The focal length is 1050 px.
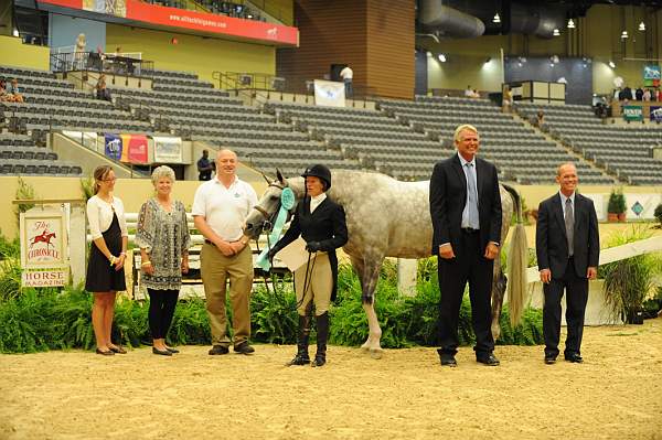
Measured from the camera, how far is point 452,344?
29.8ft

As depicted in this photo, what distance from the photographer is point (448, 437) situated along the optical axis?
20.4 feet

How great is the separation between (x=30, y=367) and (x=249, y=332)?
2067mm

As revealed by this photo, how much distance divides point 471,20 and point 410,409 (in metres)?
44.1

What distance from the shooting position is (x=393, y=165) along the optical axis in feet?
113

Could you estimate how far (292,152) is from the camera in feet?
108

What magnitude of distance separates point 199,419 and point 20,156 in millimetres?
19314

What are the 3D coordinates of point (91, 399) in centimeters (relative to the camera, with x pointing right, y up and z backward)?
(-167, -125, -731)

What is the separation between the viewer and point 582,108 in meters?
51.0

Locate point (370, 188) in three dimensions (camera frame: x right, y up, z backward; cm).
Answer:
(37, 30, -998)

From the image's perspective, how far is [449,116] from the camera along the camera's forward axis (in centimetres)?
4428

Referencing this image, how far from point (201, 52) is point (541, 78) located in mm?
22785

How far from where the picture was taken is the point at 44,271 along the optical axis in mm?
10609

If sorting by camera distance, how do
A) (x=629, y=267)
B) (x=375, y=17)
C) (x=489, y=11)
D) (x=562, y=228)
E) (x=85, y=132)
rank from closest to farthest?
(x=562, y=228) → (x=629, y=267) → (x=85, y=132) → (x=375, y=17) → (x=489, y=11)

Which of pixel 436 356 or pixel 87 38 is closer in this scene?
pixel 436 356

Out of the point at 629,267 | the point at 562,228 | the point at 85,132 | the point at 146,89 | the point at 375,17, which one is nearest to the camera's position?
the point at 562,228

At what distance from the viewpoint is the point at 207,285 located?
31.8 feet

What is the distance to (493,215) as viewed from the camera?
9.16 meters

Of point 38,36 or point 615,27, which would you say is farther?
point 615,27

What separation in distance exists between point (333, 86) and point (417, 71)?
13.9 meters

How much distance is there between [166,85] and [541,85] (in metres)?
21.7

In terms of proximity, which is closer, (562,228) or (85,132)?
(562,228)

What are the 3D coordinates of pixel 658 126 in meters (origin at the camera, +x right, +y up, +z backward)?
(15.21, 4.36, -48.78)
